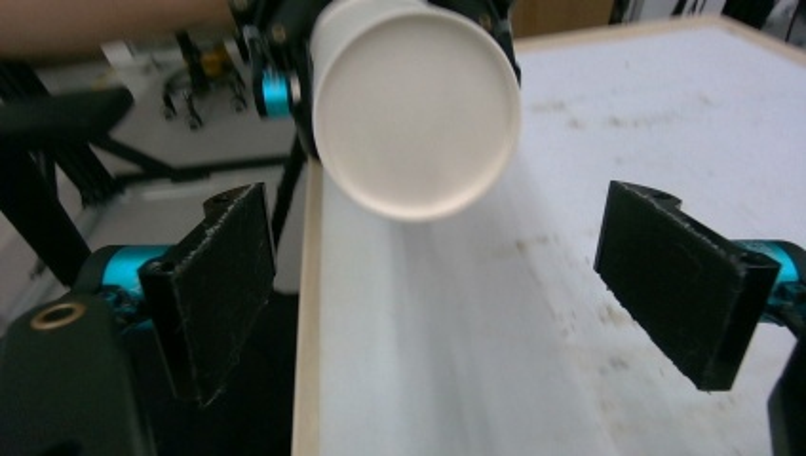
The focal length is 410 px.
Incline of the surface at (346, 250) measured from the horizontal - 0 degrees
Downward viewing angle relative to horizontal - 43 degrees
